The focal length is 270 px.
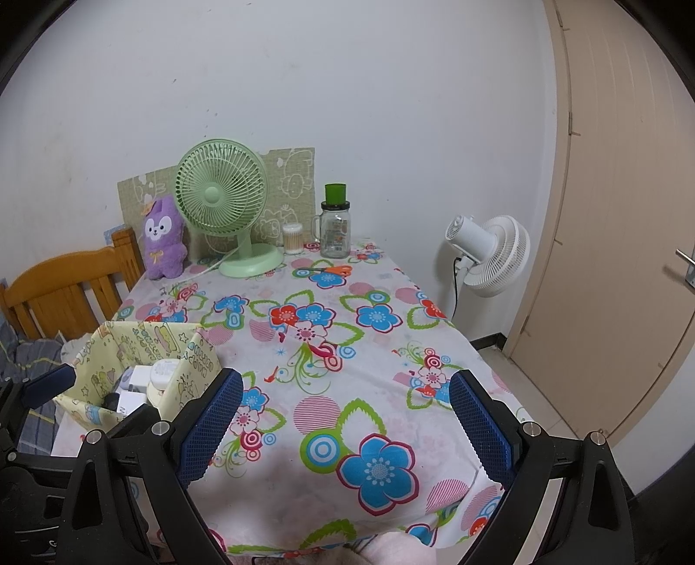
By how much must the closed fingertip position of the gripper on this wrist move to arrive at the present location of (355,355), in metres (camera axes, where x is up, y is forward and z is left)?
(-0.049, 0.261, -0.014)

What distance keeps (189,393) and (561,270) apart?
1.347 m

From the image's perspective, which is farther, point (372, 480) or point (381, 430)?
point (381, 430)

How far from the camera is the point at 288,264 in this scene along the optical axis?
0.653 meters

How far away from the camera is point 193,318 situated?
1.508ft

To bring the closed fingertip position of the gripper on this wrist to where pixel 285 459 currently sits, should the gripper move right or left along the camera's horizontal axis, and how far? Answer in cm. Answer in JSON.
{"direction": "left", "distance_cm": 6.7}

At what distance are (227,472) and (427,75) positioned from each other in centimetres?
100.9

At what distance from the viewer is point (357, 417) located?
0.300 metres

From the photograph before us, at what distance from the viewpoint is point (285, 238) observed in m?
0.691

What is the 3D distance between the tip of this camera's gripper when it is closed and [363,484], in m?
0.184

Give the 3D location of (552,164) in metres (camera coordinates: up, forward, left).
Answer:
(0.607, 0.828, -0.942)

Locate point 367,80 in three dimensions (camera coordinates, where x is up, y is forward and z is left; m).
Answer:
(0.606, 0.563, -0.062)

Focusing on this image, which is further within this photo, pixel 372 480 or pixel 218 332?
pixel 218 332

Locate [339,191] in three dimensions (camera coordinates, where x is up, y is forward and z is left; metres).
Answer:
(0.253, 0.602, 0.015)

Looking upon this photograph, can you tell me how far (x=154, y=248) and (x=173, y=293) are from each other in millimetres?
149

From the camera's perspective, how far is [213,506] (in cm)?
18.8

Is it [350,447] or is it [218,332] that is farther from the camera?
[218,332]

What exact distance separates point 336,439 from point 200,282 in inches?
19.57

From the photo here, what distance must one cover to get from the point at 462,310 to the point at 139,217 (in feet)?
4.310

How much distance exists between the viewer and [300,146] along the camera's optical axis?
638 mm

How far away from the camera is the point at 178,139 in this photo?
1.702 ft

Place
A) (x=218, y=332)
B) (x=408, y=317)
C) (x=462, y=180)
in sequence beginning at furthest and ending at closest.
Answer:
(x=462, y=180) > (x=408, y=317) > (x=218, y=332)

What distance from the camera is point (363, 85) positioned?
571mm

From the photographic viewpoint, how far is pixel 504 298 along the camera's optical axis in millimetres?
1190

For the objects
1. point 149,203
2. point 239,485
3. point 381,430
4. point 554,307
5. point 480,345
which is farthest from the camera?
point 480,345

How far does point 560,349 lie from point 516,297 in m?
0.368

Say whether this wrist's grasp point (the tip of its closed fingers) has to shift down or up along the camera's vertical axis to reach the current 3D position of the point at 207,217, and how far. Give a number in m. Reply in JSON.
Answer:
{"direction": "up", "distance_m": 0.202}
